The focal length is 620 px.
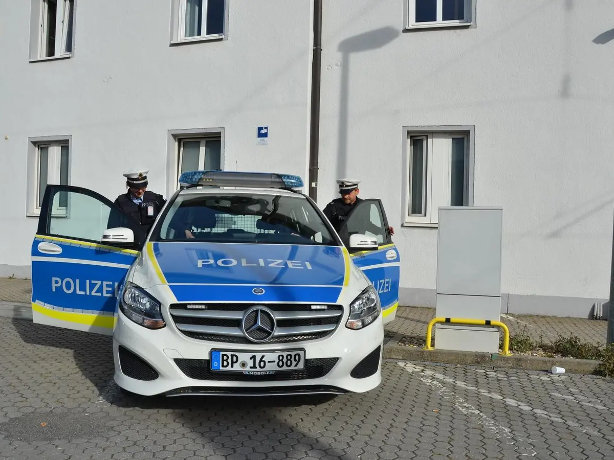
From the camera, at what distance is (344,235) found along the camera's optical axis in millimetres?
5909

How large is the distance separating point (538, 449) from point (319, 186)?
7.18 m

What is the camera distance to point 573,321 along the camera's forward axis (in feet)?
30.0

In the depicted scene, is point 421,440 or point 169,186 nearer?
point 421,440

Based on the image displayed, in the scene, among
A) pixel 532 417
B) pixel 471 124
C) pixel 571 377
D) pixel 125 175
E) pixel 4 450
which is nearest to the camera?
pixel 4 450

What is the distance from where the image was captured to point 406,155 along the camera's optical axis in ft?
33.7

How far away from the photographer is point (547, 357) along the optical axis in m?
6.26

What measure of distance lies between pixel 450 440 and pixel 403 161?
6755mm

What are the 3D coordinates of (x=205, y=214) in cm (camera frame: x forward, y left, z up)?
(552, 90, 13)

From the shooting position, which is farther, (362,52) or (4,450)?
(362,52)

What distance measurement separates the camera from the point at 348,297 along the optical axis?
4.27 meters

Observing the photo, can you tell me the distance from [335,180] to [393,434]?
6770 mm

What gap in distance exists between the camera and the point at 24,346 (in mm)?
6576

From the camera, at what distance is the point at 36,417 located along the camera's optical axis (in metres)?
4.17

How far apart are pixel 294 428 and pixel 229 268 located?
3.88 feet

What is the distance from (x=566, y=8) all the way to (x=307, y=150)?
14.9ft

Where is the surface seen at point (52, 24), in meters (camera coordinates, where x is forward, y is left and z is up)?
(13.13, 5.42, 4.37)

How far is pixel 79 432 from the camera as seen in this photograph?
3875 millimetres

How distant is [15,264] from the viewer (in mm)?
12901

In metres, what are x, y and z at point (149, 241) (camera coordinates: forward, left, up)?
(5.08, 1.29, -0.09)

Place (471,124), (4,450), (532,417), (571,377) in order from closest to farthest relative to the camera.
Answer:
(4,450), (532,417), (571,377), (471,124)

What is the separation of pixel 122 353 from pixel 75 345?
2.89 meters

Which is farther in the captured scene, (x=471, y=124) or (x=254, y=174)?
(x=471, y=124)
